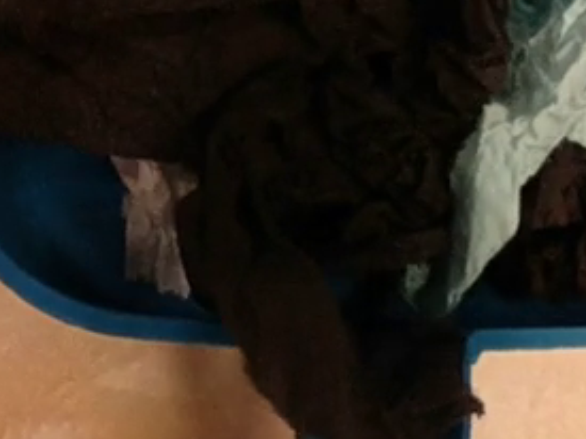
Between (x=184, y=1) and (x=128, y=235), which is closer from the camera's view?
(x=184, y=1)

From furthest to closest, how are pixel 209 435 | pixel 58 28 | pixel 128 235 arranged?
pixel 209 435 > pixel 128 235 > pixel 58 28

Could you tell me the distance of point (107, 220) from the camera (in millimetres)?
99

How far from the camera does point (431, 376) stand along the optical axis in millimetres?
82

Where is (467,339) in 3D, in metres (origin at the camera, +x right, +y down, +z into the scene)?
(0.020, 0.014, 0.086)

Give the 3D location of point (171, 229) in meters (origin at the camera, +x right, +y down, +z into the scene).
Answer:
(-0.015, 0.001, 0.090)

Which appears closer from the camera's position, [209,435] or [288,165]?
[288,165]

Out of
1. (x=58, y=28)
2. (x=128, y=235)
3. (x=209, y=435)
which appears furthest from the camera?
(x=209, y=435)

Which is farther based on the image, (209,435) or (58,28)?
(209,435)

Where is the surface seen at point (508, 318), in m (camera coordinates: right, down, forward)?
(0.027, 0.012, 0.091)

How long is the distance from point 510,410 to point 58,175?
0.09 meters

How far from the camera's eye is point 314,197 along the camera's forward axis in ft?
0.27

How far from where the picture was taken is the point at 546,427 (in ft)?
0.43

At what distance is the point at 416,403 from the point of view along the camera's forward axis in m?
0.08

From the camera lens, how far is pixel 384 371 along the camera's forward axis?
0.08 metres

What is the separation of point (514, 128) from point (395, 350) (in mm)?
30

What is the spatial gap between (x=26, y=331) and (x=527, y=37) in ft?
0.28

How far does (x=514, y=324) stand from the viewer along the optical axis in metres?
0.09

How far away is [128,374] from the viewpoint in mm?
117

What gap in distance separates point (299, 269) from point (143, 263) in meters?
0.03

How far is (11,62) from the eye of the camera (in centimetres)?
7.4

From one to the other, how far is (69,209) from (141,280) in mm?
14
